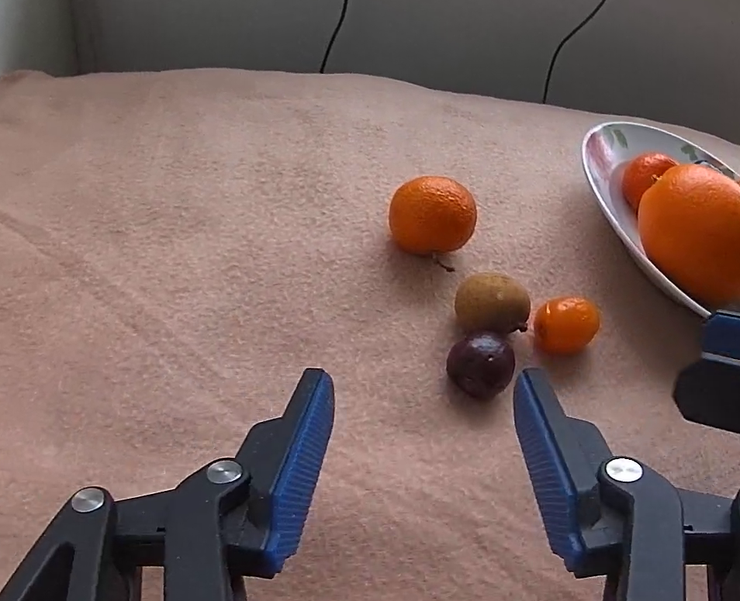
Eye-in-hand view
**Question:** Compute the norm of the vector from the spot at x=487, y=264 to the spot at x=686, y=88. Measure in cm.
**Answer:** 51.7

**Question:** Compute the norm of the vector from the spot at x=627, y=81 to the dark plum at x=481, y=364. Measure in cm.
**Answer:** 49.4

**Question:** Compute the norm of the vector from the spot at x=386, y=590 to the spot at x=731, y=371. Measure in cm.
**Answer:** 11.4

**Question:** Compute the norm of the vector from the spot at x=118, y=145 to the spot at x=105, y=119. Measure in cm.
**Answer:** 3.2

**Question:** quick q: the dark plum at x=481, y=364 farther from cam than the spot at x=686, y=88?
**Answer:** no

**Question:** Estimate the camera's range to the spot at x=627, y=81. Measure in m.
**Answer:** 0.466

